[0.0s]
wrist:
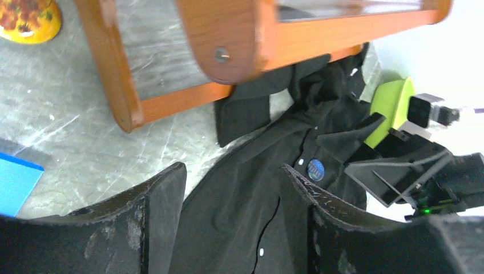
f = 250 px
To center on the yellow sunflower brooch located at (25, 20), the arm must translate left.
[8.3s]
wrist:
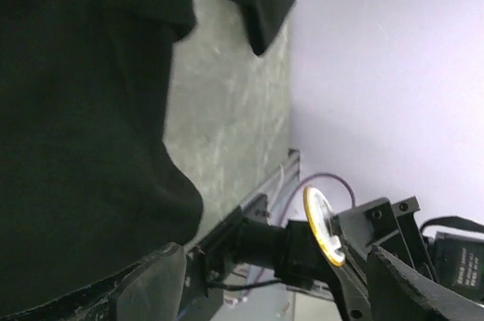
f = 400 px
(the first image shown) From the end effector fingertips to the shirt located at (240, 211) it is twenty centimetres.
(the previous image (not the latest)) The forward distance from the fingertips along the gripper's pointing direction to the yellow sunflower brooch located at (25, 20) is eight centimetres.
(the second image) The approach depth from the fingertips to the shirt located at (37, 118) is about ten centimetres.
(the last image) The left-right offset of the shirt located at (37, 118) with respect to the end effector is fourteen centimetres left.
